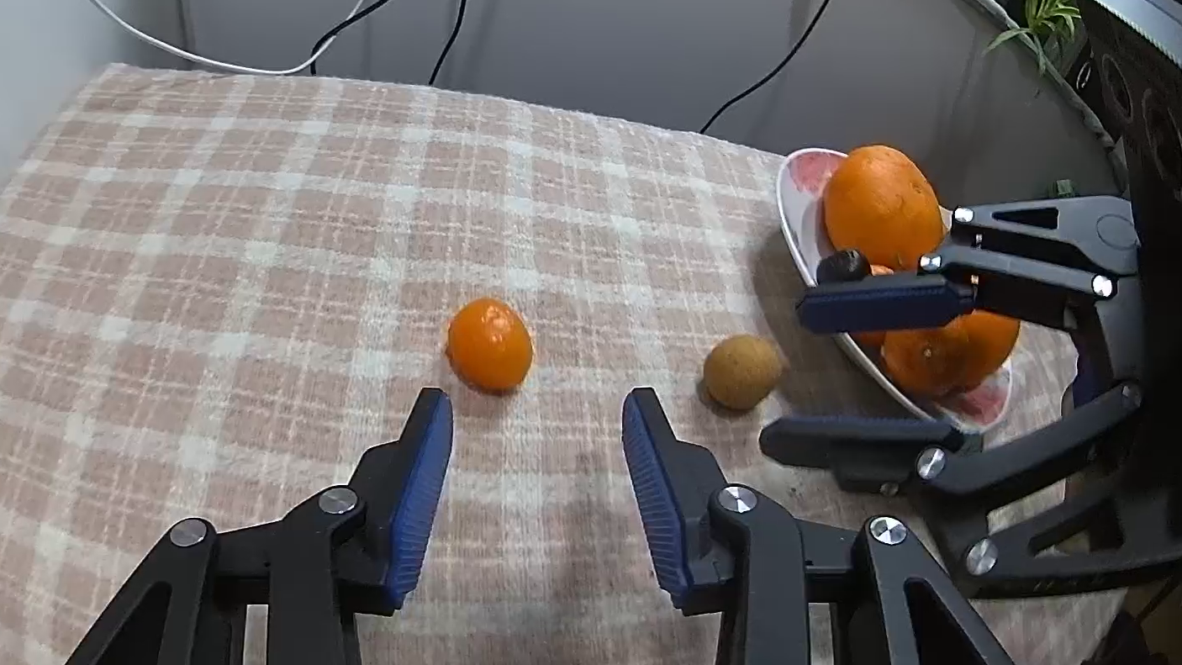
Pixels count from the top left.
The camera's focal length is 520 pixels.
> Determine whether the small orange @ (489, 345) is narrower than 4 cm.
Yes.
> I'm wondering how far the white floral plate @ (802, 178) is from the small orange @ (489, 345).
191 mm.
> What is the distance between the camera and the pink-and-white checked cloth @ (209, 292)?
153 mm.
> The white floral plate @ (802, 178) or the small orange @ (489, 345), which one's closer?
The small orange.
